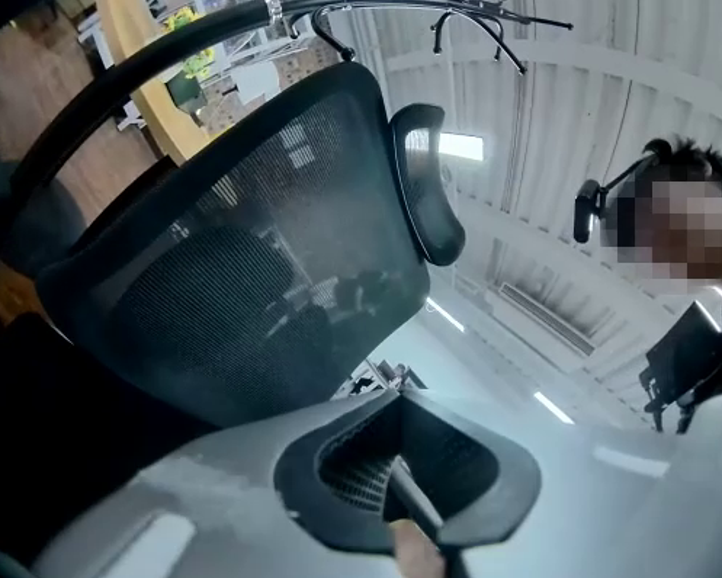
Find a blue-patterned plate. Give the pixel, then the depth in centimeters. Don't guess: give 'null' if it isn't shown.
null
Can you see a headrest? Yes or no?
yes
